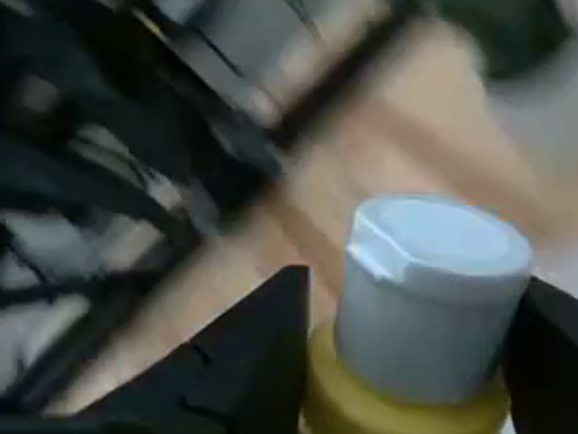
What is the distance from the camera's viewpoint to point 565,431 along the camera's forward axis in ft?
0.249

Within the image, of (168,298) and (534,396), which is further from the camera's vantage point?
(168,298)

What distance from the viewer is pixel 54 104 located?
0.227 metres

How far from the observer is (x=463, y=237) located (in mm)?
90

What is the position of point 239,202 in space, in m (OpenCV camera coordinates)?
(-0.053, -0.016, 0.688)

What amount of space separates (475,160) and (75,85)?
36.4 cm

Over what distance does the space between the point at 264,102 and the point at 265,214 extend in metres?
0.186

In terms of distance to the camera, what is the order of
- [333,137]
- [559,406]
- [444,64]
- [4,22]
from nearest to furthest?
[559,406]
[4,22]
[444,64]
[333,137]

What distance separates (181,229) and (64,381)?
0.210 m

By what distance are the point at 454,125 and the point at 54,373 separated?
50.4 centimetres

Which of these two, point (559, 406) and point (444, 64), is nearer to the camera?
point (559, 406)

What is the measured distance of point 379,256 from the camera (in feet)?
0.282

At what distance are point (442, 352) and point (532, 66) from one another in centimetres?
37.9

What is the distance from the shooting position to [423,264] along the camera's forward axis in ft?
0.266

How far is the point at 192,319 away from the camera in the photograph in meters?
0.636

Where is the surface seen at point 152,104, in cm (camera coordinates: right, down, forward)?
(-4.8, -4.0, 22.6)

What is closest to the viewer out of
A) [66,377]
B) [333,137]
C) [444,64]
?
[444,64]

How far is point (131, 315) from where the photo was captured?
71.0 centimetres

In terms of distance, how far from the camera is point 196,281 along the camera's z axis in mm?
670

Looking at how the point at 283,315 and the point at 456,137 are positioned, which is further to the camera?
the point at 456,137

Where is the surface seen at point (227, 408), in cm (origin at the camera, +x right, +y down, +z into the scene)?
(-0.6, 1.9, 6.2)

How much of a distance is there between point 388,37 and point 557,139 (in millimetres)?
318

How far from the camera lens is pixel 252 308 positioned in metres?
0.087
